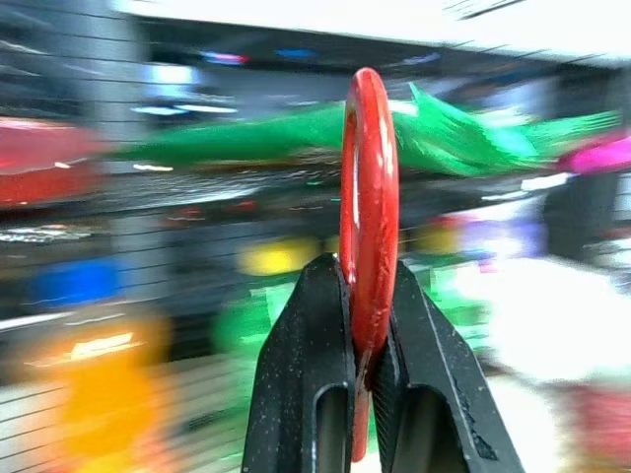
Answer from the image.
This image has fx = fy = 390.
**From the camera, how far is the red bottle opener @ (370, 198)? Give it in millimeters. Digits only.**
58

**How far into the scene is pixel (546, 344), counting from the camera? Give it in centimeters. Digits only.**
41.7

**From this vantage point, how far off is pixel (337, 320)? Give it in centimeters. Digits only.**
6.9

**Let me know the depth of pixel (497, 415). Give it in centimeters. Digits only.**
6.0

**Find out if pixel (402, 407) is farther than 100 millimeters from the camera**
no

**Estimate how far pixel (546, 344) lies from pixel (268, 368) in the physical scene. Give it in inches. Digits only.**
17.6

